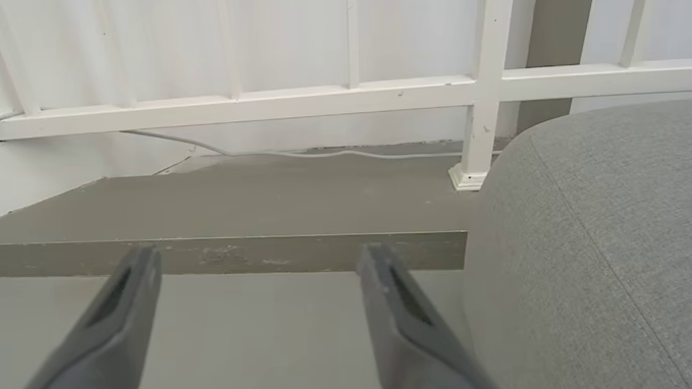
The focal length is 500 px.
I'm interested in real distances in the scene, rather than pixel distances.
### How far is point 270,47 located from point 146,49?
0.259 m

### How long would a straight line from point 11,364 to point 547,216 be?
0.729 m

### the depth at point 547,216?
0.421 m

